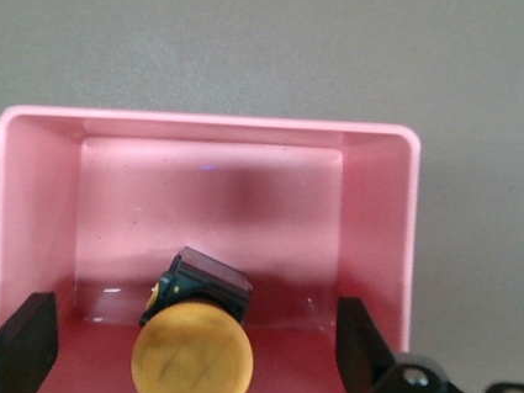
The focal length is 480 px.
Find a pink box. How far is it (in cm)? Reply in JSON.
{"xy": [301, 203], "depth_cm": 23.2}
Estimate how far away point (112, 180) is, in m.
0.228
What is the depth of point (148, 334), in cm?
15.1
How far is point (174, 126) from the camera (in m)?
0.178
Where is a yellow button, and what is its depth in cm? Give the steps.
Pixel: (192, 361)
Endpoints: (132, 363), (252, 363)
Apparent size = 252 - 132 = 120 px
Real size: about 3.8 cm
Distance from the camera = focal length * real size / apparent size = 480 * 3.8 / 120 = 15.2 cm
